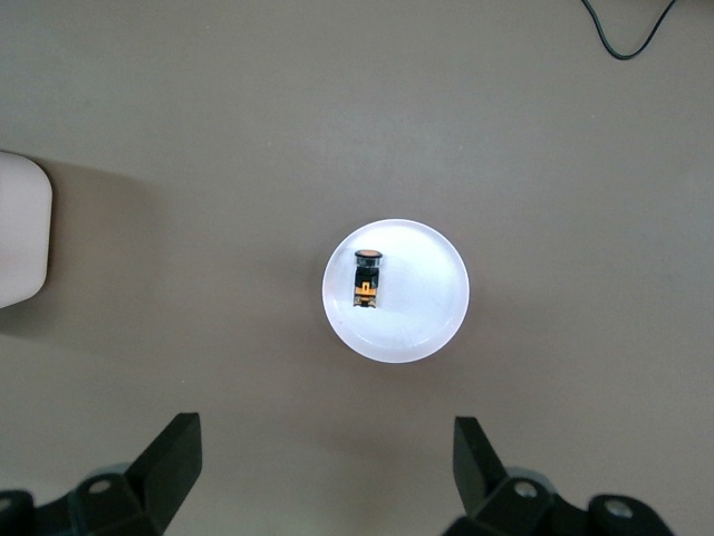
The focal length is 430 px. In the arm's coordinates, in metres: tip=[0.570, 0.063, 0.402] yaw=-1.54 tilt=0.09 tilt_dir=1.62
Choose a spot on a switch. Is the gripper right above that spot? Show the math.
Switch: at (367, 280)
Where the gripper would land: (374, 283)
Error right in the image ≈ -0.009 m
Error up in the image ≈ 0.003 m
Image right, in the arm's axes = (cos(yaw), sin(yaw)) = (cos(-1.54), sin(-1.54)) = (0.031, -1.000)
Image up, in the arm's axes = (-sin(yaw), cos(yaw)) = (1.000, 0.031)
Move = error right * image right + error up * image up = -0.009 * (0.031, -1.000) + 0.003 * (1.000, 0.031) = (0.003, 0.009) m
Target = tip + move = (0.570, 0.063) + (0.003, 0.009) = (0.573, 0.072) m
Distance to move = sqrt(0.003^2 + 0.009^2) = 0.009 m
Lined up (within 0.02 m)? 0.009 < 0.02, so yes
